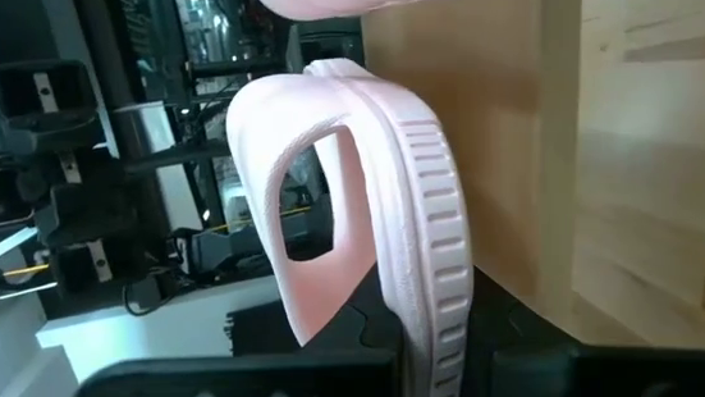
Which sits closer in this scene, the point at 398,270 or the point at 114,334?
the point at 398,270

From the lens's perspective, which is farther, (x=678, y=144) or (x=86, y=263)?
(x=86, y=263)

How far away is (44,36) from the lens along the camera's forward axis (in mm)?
3251

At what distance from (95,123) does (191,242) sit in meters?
0.377

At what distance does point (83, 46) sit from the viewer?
3.341 m

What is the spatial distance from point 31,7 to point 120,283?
382.0cm

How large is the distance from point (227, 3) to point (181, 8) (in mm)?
378

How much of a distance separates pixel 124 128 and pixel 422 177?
13.508ft

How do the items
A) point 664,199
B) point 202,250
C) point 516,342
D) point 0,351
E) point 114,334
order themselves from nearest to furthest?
point 516,342, point 664,199, point 202,250, point 0,351, point 114,334

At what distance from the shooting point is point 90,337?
3789 mm

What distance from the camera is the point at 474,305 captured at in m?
0.075

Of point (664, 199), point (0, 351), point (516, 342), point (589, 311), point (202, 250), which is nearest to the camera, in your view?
point (516, 342)

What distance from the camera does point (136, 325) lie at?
151.36 inches

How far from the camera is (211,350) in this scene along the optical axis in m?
3.830

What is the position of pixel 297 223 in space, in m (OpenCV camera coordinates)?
(-0.086, 0.040, 0.672)

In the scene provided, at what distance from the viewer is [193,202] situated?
391.3cm

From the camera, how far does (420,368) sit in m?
0.075

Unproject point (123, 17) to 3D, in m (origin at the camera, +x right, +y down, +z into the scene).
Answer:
(-1.856, -1.474, 3.496)

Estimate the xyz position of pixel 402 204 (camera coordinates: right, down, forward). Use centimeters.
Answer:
(1.0, 0.1, 7.8)

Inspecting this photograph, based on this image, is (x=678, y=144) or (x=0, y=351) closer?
(x=678, y=144)

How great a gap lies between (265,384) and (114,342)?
447.9 centimetres

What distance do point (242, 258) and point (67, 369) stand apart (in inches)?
160.41

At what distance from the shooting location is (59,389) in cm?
363.4
